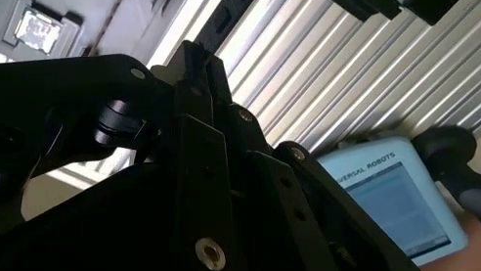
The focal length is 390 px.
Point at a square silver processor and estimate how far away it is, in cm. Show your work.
Position in the image: (38, 30)
Endpoints: (20, 22), (57, 41)
Apparent size = sqrt((57 - 20)**2 + (41 - 22)**2) = 42 px
True size ~ 3.7 cm
Depth = focal length * true size / apparent size = 390 * 3.7 / 42 = 34.4 cm
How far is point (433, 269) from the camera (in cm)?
54.3
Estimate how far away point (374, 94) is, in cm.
41.2
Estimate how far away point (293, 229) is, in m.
0.073
